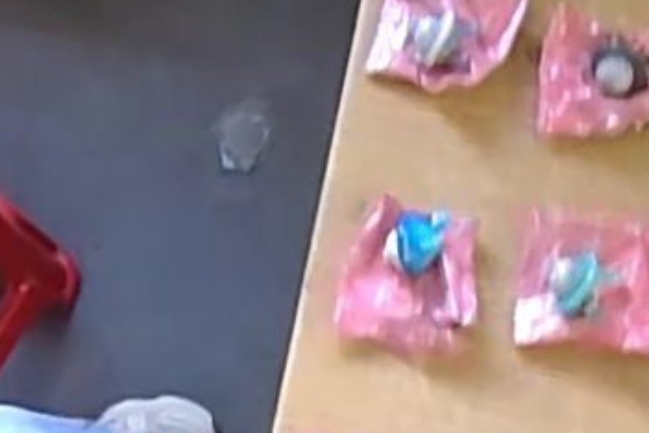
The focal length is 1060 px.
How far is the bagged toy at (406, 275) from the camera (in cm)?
56.1
